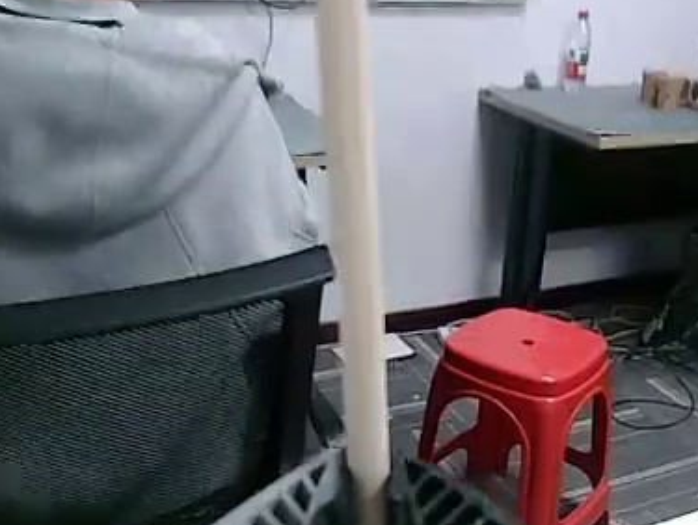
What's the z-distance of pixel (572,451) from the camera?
1545 millimetres.
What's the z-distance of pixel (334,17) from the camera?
102 millimetres.
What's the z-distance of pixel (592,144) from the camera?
1916 millimetres.
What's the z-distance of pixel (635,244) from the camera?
2489 millimetres.
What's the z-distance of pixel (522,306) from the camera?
2440 millimetres.
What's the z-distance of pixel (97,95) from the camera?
612 millimetres.
